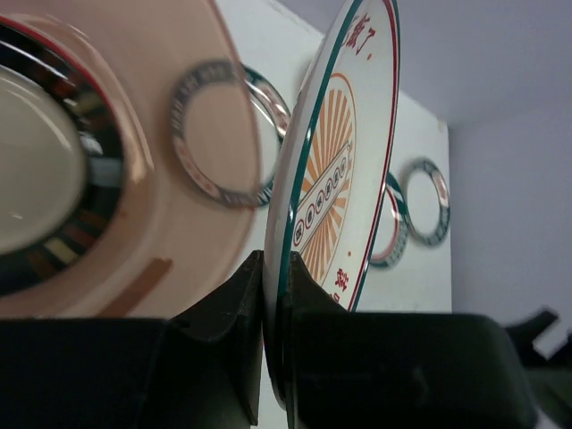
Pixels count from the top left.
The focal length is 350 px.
Operator: From the camera, how far is the dark-rimmed plate at (36, 170)? I need it in metres.
Robot: 0.316 metres
Operator: What's the difference between how far pixel (511, 256) is and how far pixel (307, 88) is from the camera? I need it in metres.
Robot: 0.698 metres
Operator: What distance is there between pixel (497, 238) and the dark-rimmed plate at (36, 170)? I need it in metres.
Robot: 0.906 metres
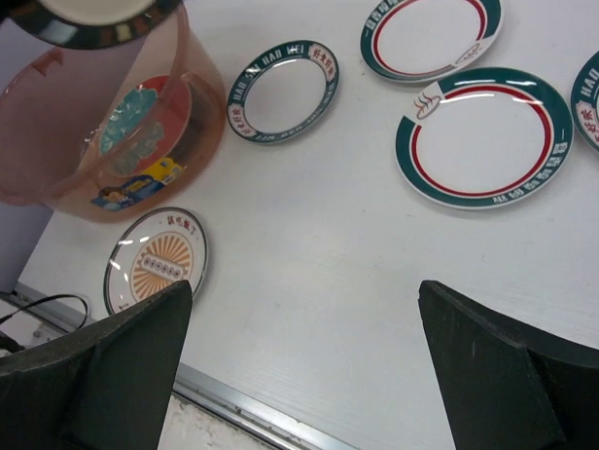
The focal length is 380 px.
Operator: From the camera, how far is the metal rail at (245, 413)? I need it in metres.
Robot: 0.461 metres
Operator: What distance is there between the metal rail at (245, 413) and pixel (440, 19)? I need it in metres.
Robot: 0.604 metres
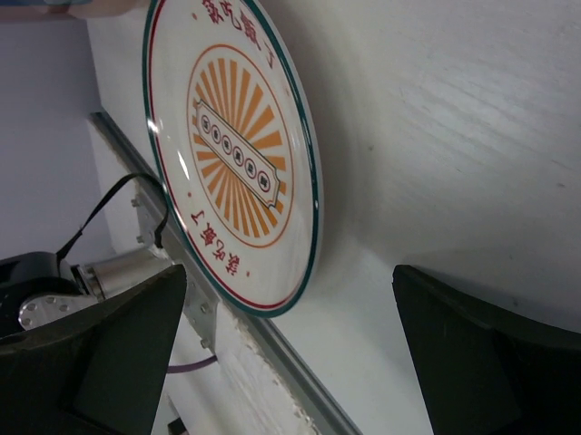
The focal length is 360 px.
Operator: From the camera, how far is pixel (64, 33)? I need it in metres.
Robot: 0.452 metres
Operator: What distance is there between the metal rail at (273, 363) and the orange-centred plate at (231, 163)? I need it in metres.
Robot: 0.158 metres
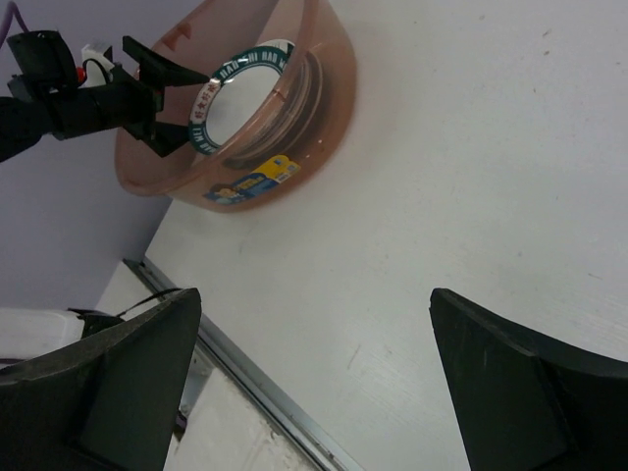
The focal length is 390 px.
Operator: From the camera, how far is the bin at (314, 129)? I need it in metres.
Robot: 0.502 metres
Operator: What distance is there between the bin at (314, 129) and the teal-rimmed plate at (240, 93)? I need it in metres.
Robot: 0.186 metres
